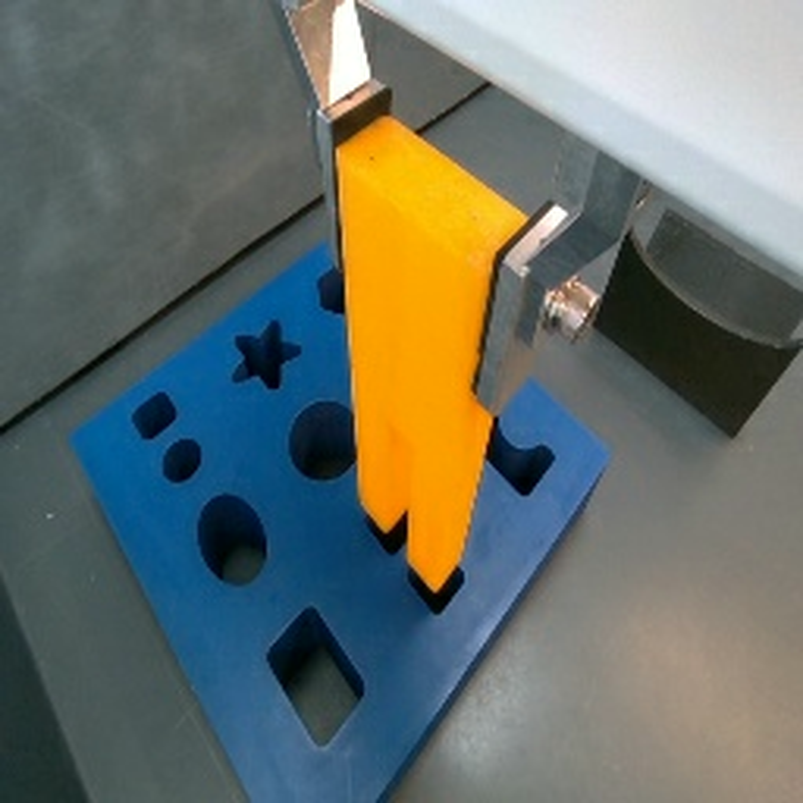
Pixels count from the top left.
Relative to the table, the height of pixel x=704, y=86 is 0.259 m.
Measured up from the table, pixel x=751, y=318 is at 0.017 m.
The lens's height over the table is 0.289 m.
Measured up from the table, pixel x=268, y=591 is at 0.049 m.
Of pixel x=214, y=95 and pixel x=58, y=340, pixel x=58, y=340 is lower.
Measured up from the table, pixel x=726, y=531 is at 0.000 m.
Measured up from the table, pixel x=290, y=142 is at 0.039 m.
